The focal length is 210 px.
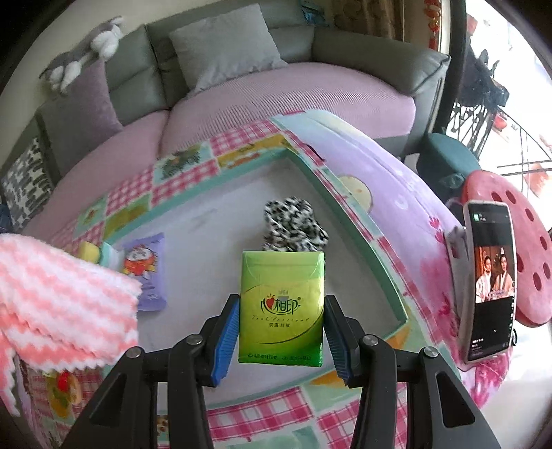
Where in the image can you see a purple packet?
[147, 272]

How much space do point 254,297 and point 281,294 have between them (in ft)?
0.05

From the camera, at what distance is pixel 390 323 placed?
0.471 ft

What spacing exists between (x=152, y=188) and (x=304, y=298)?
1.068 feet

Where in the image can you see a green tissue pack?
(282, 307)

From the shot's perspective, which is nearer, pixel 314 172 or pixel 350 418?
pixel 350 418

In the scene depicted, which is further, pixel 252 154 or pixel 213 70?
pixel 213 70

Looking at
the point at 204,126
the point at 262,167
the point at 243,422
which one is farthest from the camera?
the point at 204,126

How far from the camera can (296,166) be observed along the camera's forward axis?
240 millimetres

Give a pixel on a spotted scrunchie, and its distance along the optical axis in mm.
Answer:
[295, 222], 178 mm

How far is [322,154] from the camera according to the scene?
0.27m

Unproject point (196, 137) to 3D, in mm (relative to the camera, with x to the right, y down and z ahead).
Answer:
(-182, -232, 396)

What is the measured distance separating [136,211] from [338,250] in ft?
1.00

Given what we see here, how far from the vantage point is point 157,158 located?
43.7 centimetres

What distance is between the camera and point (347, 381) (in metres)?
0.06

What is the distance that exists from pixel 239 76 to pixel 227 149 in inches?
20.63

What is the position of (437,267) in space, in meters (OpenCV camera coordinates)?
(0.160, 0.024, 0.171)

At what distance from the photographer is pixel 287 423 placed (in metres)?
0.13

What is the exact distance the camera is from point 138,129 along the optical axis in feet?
1.78

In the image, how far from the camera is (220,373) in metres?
0.07
